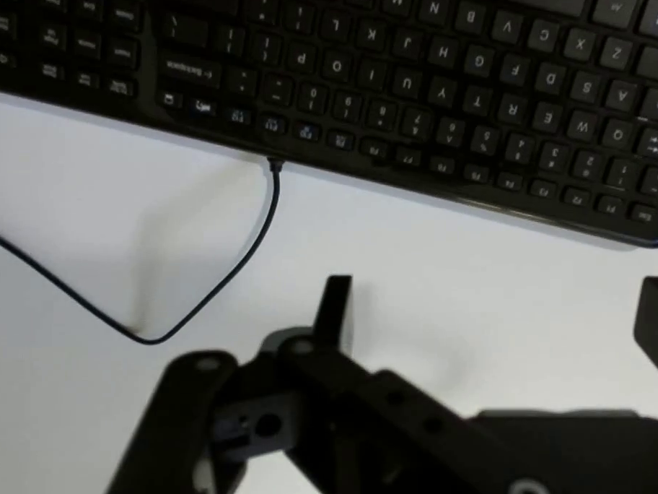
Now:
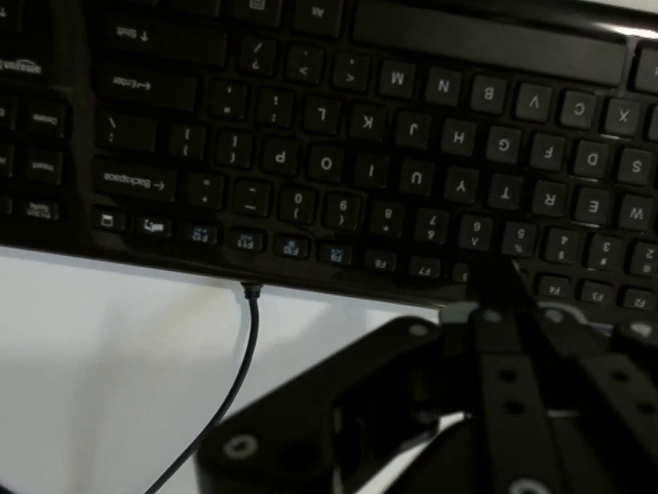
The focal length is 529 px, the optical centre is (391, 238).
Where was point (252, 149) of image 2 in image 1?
[280, 50]
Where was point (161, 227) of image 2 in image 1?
[209, 107]
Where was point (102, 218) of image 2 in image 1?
[165, 97]
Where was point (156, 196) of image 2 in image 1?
[205, 82]
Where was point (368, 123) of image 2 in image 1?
[371, 35]
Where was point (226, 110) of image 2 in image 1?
[261, 16]
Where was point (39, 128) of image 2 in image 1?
[120, 22]
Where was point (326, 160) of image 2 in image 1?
[337, 63]
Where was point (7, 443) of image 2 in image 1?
[92, 266]
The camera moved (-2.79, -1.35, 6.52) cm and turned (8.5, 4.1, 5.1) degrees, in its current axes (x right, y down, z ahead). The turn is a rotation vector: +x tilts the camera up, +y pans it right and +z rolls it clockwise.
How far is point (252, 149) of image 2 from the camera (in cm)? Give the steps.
Match in image 1: (280, 50)
Lens distortion: small
With the camera's turn undone = (280, 50) rotated by (-8.5, -4.1, -5.1) degrees = (232, 144)
Shift in x = 232 - 252 = -20 px
Pixels from centre = 232 - 391 = -159 px
Depth = (focal length * move right - pixels from centre * move ahead) / shift = (529 * (-2.79) - (-159) * 6.52) / (-20) = (-1475.91 - (-1036.68)) / (-20) = -439.23 / (-20) = 22.0 cm
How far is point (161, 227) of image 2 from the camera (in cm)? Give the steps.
Match in image 1: (209, 107)
Lens distortion: small
With the camera's turn undone = (209, 107) rotated by (-8.5, -4.1, -5.1) degrees = (163, 204)
Shift in y = 204 - 227 = -23 px
Pixels from centre = 204 - 238 = -34 px
Depth = (focal length * move down - pixels from centre * move ahead) / shift = (529 * (-1.35) - (-34) * 6.52) / (-23) = (-714.15 - (-221.68)) / (-23) = -492.47 / (-23) = 21.4 cm
